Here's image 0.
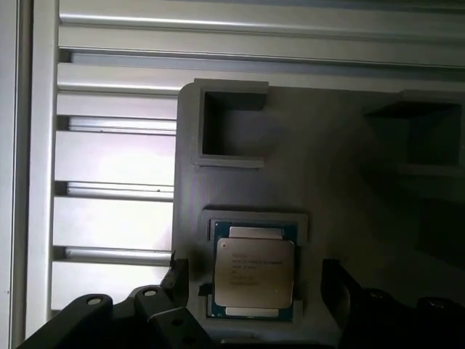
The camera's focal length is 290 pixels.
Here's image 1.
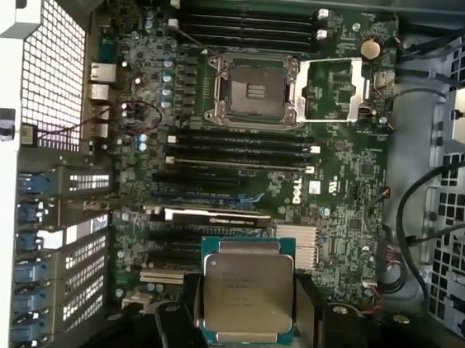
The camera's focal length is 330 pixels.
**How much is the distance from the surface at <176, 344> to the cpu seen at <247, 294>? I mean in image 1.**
2.8 inches

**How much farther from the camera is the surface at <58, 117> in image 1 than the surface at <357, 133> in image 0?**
3.7 inches

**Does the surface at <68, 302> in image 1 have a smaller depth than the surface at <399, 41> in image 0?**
no

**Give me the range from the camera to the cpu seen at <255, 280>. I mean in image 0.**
6.0 inches

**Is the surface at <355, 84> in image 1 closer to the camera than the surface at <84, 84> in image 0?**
no

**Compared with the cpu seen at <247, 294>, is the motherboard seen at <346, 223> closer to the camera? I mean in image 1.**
no

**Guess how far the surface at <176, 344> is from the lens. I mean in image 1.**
3.4 inches

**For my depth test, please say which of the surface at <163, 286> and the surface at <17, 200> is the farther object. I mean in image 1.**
the surface at <163, 286>

